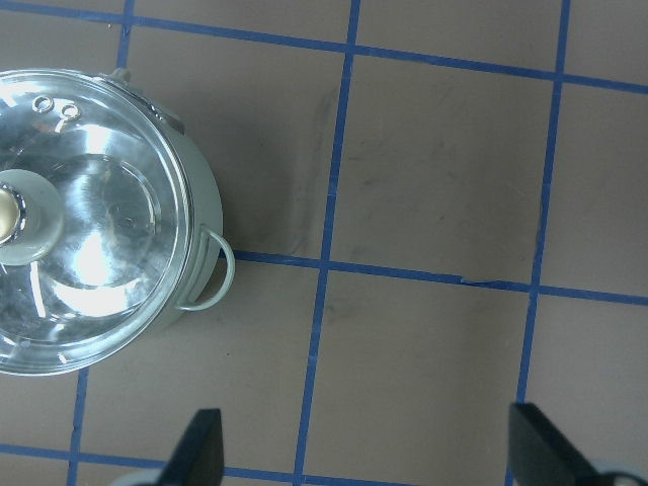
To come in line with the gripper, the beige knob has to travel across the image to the right.
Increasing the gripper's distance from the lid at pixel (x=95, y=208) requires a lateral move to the right.
